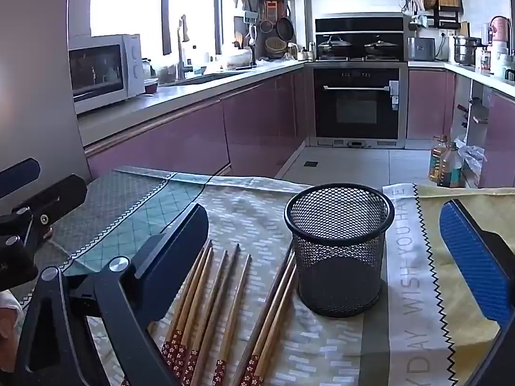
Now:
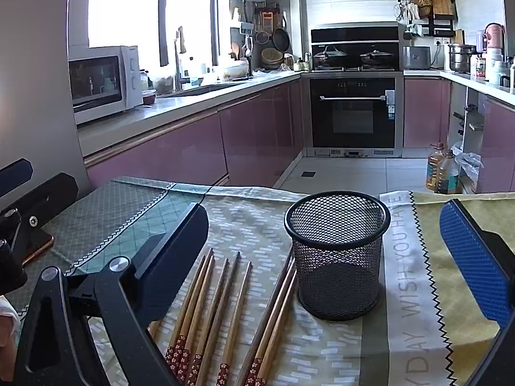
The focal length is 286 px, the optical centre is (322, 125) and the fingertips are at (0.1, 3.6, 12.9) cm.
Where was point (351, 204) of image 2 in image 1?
[354, 196]
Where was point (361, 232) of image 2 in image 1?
[363, 226]
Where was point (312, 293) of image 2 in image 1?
[312, 289]
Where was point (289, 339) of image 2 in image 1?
[287, 335]
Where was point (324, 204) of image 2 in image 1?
[326, 197]
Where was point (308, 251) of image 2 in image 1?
[308, 246]
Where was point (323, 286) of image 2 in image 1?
[323, 281]
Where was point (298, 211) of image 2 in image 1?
[299, 203]
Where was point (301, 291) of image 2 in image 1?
[301, 285]
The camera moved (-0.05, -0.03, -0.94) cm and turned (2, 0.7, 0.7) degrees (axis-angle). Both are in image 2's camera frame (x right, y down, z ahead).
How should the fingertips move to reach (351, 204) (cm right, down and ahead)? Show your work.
In image 1: (354, 196)
Lens distortion: small
With the camera's turn undone = (354, 196) rotated by (-2, -0.7, -0.7) degrees = (352, 206)
Disparity in y = 206 - 204 = 2 px, too small to triangulate
Estimated depth ≈ 25.8 cm
Right of the camera ≈ 2.7 cm
Down from the camera ≈ 7.3 cm
From the fingertips = (right, down, depth) - fingertips = (2.7, 7.3, 25.8) - (0.1, 3.6, 12.9) = (2.6, 3.7, 12.9) cm
If I closed now, would that point be between the fingertips? no
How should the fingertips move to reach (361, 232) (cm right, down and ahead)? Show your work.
In image 1: (363, 226)
Lens distortion: small
With the camera's turn undone = (363, 226) rotated by (-2, -0.7, -0.7) degrees = (361, 237)
Disparity in y = 237 - 232 = 5 px, too small to triangulate
Estimated depth ≈ 24.9 cm
Right of the camera ≈ 3.6 cm
Down from the camera ≈ 9.9 cm
From the fingertips = (right, down, depth) - fingertips = (3.6, 9.9, 24.9) - (0.1, 3.6, 12.9) = (3.5, 6.3, 12.0) cm
If I closed now, would that point be between the fingertips? no
